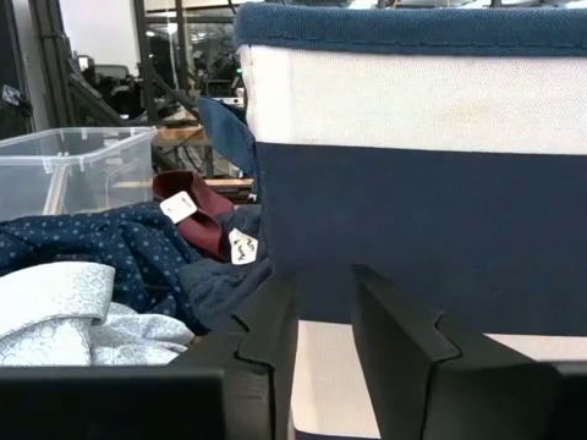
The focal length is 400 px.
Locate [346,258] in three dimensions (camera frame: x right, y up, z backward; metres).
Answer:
(0.017, -0.012, -0.125)

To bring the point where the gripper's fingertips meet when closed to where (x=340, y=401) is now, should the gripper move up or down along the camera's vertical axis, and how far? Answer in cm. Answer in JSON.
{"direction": "down", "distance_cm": 5.3}

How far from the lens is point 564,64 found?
95 millimetres

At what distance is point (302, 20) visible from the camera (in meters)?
0.097

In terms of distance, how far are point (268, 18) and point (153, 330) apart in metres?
0.262

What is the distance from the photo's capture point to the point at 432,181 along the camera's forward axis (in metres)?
0.112

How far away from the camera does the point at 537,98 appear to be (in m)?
0.099

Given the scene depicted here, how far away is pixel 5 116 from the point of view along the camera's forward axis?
33.58 inches

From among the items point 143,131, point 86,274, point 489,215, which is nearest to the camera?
point 489,215

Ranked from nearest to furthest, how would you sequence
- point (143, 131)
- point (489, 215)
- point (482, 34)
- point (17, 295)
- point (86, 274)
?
point (482, 34), point (489, 215), point (17, 295), point (86, 274), point (143, 131)

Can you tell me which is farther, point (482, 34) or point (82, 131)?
point (82, 131)

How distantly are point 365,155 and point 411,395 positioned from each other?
0.065 metres

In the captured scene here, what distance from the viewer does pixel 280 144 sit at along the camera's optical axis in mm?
112

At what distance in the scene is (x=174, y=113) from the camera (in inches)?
76.53

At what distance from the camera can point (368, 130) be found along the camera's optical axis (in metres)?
0.108

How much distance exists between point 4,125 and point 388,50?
3.284ft

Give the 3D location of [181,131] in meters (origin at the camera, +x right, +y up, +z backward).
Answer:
(-0.454, 0.360, -1.613)

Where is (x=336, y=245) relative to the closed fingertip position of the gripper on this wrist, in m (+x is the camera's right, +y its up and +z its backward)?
(0.003, 0.011, -0.014)

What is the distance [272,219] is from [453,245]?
0.056 meters

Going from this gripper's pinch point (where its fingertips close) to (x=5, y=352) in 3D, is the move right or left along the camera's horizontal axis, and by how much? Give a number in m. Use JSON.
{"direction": "left", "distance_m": 0.153}

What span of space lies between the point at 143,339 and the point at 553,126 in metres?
0.279

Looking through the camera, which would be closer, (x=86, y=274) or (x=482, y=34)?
(x=482, y=34)

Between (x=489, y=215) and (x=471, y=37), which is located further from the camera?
(x=489, y=215)

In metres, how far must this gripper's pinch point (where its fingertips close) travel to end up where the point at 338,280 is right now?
0.020

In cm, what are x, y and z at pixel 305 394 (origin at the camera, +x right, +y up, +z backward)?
(0.5, -6.9, -15.6)

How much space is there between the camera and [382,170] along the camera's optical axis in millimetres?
113
